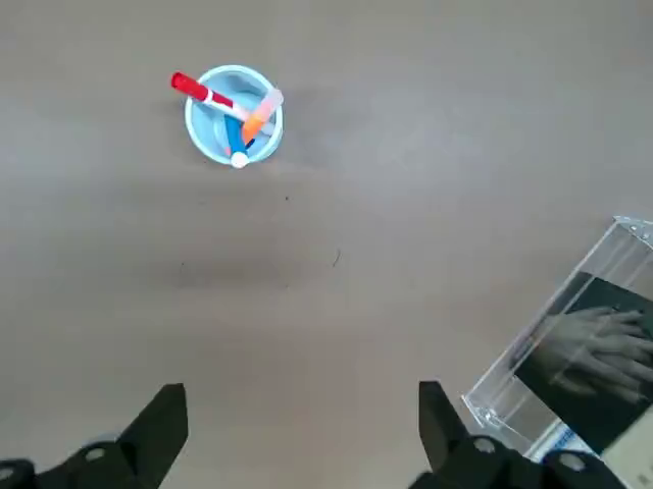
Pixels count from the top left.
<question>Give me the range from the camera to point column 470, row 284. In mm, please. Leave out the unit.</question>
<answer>510</answer>
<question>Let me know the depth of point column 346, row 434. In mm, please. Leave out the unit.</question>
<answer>547</answer>
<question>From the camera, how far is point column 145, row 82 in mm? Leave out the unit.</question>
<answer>452</answer>
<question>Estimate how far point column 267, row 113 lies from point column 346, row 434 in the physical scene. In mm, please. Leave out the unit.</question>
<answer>433</answer>
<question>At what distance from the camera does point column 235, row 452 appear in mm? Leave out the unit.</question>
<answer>547</answer>
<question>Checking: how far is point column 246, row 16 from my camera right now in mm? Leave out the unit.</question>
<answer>442</answer>
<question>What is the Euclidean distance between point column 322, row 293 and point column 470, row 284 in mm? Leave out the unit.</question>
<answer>192</answer>
